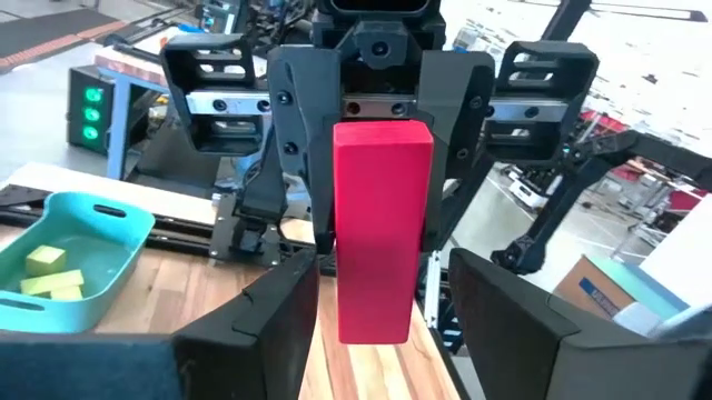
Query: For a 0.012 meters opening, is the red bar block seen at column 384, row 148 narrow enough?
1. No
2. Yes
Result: 1
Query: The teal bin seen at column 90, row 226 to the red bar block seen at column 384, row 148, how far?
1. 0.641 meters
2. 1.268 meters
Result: 1
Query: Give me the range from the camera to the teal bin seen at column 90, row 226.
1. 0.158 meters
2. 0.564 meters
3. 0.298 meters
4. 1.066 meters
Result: 2
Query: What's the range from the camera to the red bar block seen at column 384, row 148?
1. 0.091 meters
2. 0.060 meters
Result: 1
